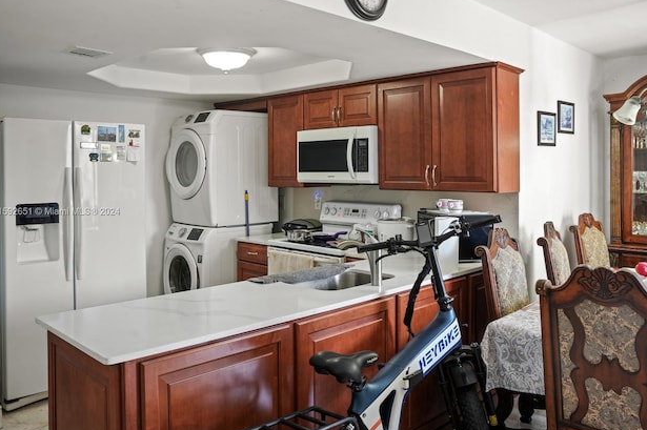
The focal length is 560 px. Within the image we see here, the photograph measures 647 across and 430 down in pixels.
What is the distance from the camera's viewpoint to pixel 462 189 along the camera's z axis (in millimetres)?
3472

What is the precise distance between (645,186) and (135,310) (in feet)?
11.8

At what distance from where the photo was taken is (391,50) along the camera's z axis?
2958 mm

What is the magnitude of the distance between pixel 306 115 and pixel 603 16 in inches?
84.8

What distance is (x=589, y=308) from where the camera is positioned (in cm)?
187

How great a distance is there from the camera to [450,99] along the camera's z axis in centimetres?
347

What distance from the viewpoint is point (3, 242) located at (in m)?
3.36

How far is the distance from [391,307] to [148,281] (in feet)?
9.58

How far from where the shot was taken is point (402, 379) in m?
2.15

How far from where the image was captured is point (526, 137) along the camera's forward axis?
3536 mm

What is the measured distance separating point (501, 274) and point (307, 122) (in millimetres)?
2091

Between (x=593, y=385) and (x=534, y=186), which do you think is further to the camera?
(x=534, y=186)

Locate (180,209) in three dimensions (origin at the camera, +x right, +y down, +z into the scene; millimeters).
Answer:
(-1237, -46, 4856)

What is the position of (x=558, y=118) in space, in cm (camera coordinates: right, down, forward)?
(161, -66, 383)

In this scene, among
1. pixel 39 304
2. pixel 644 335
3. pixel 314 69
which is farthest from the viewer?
pixel 314 69

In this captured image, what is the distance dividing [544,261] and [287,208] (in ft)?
7.93

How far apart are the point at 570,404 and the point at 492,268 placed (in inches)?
38.9

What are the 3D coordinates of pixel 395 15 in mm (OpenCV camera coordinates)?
(321, -897, 2509)

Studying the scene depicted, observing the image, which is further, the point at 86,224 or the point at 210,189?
the point at 210,189

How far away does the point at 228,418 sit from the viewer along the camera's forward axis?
2.02 meters

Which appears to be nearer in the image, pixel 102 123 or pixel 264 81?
pixel 102 123

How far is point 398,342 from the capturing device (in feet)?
8.92

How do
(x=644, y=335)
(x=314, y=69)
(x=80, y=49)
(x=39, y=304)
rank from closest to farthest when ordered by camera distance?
(x=644, y=335) < (x=80, y=49) < (x=39, y=304) < (x=314, y=69)
